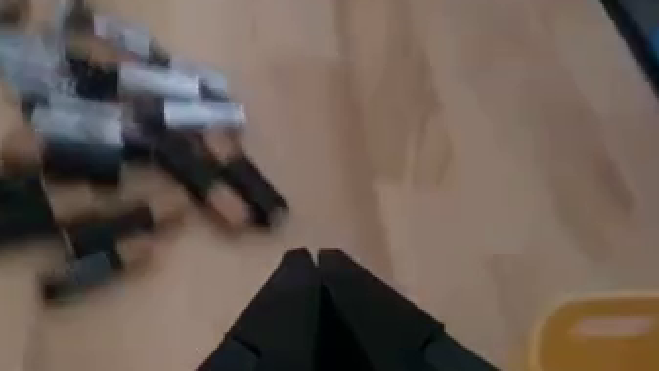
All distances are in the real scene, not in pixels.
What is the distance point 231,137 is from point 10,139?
93 millimetres

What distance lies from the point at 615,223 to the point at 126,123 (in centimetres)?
23.8

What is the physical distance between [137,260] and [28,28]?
0.14 meters

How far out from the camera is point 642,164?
0.36 metres

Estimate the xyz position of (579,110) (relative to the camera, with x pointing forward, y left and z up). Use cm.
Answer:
(37.6, -13.9, 4.3)

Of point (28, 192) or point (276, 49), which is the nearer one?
point (28, 192)

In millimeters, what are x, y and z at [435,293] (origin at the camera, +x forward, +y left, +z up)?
(268, -42, -44)

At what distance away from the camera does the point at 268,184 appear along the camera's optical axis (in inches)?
10.30

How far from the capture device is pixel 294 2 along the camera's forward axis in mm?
356

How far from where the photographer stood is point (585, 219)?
1.058 ft

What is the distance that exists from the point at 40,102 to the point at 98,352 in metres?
0.11

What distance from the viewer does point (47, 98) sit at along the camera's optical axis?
0.842 ft

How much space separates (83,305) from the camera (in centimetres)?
21.7

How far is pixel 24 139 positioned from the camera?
0.24m

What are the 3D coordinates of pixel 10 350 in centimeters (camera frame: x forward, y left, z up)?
(20.0, 10.6, -5.5)

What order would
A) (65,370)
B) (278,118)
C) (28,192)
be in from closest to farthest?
(65,370) → (28,192) → (278,118)

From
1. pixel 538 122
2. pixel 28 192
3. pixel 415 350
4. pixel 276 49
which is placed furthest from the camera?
pixel 538 122

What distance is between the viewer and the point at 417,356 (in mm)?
70

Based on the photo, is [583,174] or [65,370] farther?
[583,174]

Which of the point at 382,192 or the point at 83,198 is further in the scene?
the point at 382,192

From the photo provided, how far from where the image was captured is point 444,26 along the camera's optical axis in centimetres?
38.6

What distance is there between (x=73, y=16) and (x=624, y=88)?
0.32 metres

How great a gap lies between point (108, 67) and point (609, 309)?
0.22 m
